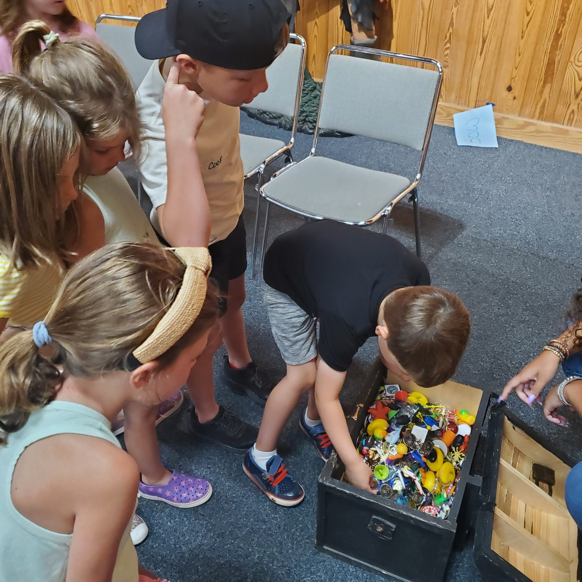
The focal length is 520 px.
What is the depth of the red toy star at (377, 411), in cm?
133.9
